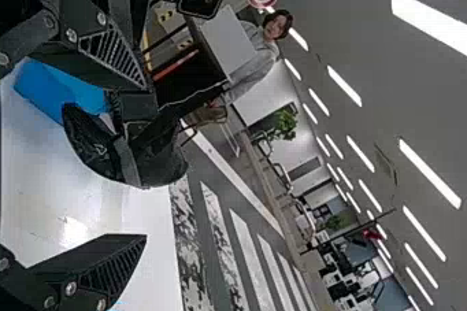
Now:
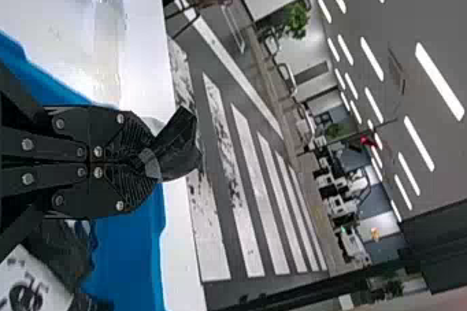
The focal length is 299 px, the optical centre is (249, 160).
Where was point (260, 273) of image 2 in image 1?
out of view
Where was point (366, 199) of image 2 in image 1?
[380, 295]
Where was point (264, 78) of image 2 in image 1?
[261, 178]
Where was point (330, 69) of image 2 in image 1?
[322, 163]
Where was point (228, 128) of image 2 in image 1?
[227, 234]
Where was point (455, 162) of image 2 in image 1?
[466, 251]
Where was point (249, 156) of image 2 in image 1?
[251, 262]
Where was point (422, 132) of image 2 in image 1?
[424, 220]
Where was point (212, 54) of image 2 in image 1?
[209, 161]
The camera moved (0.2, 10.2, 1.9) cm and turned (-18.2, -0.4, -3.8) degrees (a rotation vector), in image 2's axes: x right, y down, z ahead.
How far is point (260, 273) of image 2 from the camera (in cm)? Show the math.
Match in image 1: out of view, so can't triangulate
Depth: about 274.3 cm
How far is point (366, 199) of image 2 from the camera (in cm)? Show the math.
Match in image 1: (380, 295)
Lens distortion: small
With the camera's turn undone = (380, 295) rotated by (18.2, 0.4, 3.8) degrees = (365, 200)
Parallax in x = 365 - 366 = -1 px, too small to triangulate
Depth: about 1019.2 cm
